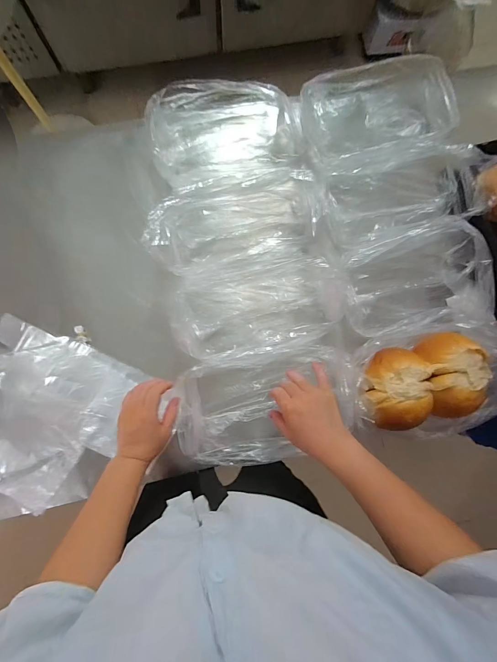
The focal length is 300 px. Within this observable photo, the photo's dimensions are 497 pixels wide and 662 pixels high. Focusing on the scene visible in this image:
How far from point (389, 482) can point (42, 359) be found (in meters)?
0.611

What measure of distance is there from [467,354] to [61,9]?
193.3 cm

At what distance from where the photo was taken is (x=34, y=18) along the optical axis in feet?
3.954

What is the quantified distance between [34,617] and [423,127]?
1064 millimetres

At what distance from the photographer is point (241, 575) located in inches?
9.34

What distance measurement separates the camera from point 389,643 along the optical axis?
19.4 cm

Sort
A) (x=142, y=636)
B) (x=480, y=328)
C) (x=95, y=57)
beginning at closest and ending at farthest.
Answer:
1. (x=142, y=636)
2. (x=480, y=328)
3. (x=95, y=57)

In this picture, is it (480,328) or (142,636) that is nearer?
(142,636)

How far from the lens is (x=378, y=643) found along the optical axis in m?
0.194

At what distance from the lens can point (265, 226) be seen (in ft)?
2.233

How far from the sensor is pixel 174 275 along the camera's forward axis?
630 millimetres

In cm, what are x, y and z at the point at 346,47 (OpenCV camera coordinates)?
(52.7, -153.3, 163.0)

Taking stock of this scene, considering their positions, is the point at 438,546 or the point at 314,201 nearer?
the point at 438,546

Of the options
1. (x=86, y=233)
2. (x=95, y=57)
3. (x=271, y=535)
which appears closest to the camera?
(x=271, y=535)

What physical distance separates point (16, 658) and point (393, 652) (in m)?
0.280

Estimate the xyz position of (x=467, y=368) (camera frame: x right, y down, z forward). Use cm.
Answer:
(39.2, 6.6, 53.9)

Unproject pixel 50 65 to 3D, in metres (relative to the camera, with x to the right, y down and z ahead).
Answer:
(-0.895, -1.206, 1.368)

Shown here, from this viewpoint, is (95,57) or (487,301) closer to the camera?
(487,301)

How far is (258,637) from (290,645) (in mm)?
20

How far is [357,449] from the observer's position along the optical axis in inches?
16.13

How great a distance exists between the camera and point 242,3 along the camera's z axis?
1.331 metres

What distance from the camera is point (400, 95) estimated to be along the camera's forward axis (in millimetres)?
747

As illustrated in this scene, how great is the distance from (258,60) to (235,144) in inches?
51.52
